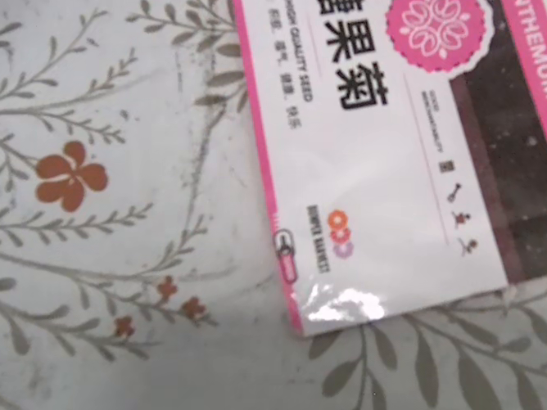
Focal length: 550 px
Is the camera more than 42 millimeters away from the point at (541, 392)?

Yes.

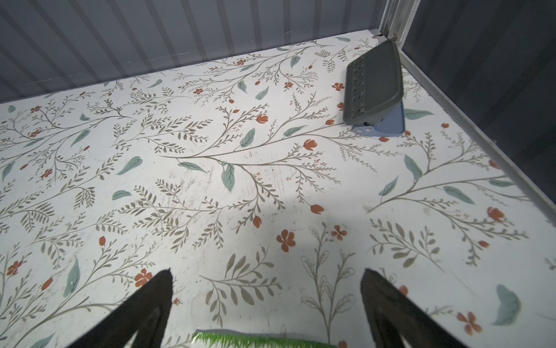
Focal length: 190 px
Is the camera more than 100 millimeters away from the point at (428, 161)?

Yes.

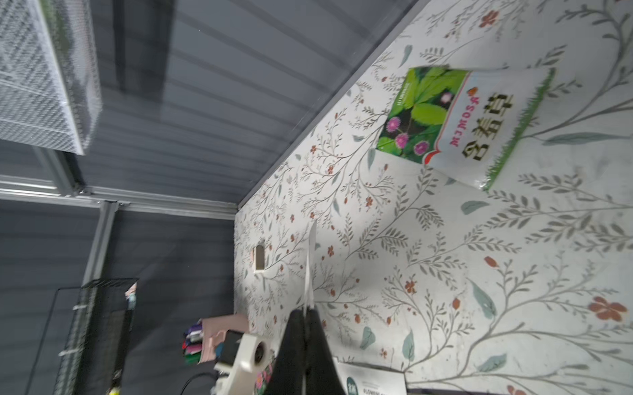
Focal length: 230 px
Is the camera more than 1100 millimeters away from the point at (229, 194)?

No.

